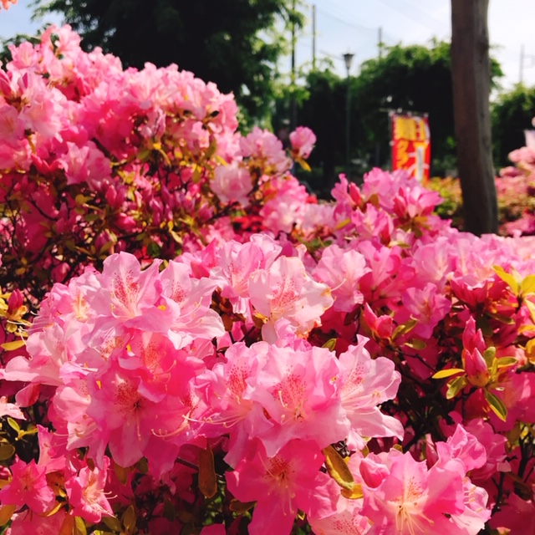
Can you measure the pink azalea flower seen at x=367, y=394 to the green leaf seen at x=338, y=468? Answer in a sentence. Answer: Between the pink azalea flower seen at x=367, y=394 and the green leaf seen at x=338, y=468, the distance is 0.048 metres.
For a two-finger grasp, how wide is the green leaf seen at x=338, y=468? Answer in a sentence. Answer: The green leaf seen at x=338, y=468 measures 0.013 metres across.
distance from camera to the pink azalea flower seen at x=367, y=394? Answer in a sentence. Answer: The pink azalea flower seen at x=367, y=394 is at a depth of 0.537 metres.
